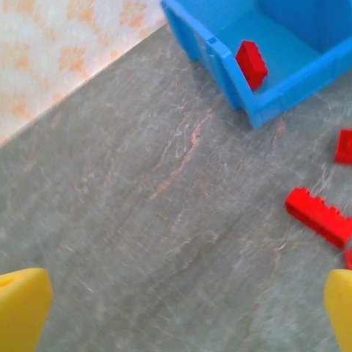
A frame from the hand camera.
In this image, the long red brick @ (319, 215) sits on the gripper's right.
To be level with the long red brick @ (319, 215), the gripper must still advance 15.6 cm.
